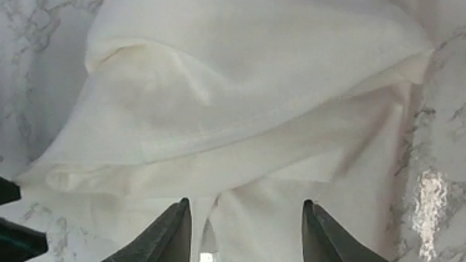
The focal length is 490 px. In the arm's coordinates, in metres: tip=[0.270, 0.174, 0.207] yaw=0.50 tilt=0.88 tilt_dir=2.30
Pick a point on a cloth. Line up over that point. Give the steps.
Cloth: at (259, 46)
Where the gripper would land: (312, 178)
Offset right in the picture ≈ -0.018 m
Offset up in the picture ≈ 0.069 m
Picture right, in the arm's axes = (cos(yaw), sin(yaw)) = (cos(0.50), sin(0.50)) = (0.878, 0.479)
Picture up, in the arm's axes = (-sin(yaw), cos(yaw)) = (-0.479, 0.878)
Move = offset right · picture right + offset up · picture up = -0.018 · (0.878, 0.479) + 0.069 · (-0.479, 0.878) = (-0.049, 0.052) m
Target = tip + move = (0.270, 0.174) + (-0.049, 0.052) = (0.221, 0.226) m
Length of the move = √((-0.049)² + 0.052²) = 0.071 m
Lined up already (within 0.02 m)? 0.071 ≥ 0.02, so no
